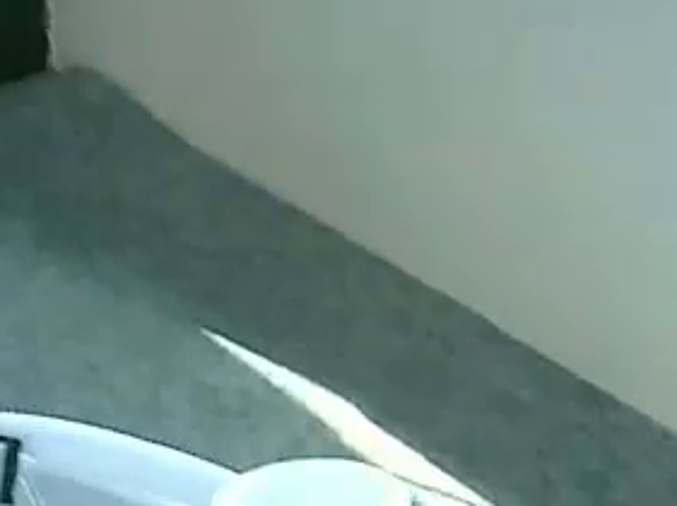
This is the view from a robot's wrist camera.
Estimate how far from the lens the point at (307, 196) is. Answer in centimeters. about 66.9 cm
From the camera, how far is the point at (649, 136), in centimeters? about 49.5 cm
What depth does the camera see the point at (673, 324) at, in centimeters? about 52.3 cm
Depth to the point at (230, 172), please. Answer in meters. about 0.707 m
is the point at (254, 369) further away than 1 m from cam nope
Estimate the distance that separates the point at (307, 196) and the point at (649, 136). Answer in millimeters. about 237 mm
